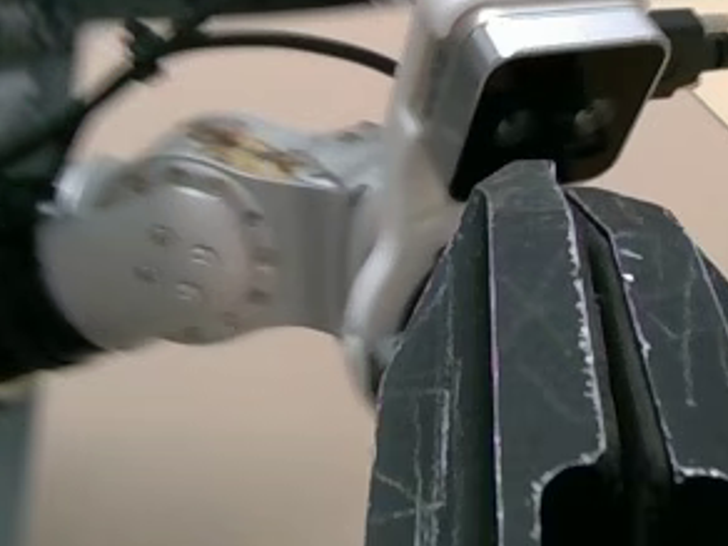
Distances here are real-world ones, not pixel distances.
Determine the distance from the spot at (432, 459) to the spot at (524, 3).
13.1 centimetres.
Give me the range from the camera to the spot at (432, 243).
21.0 centimetres.
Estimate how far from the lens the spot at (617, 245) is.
7.5 centimetres.
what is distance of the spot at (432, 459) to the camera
6.3 centimetres.
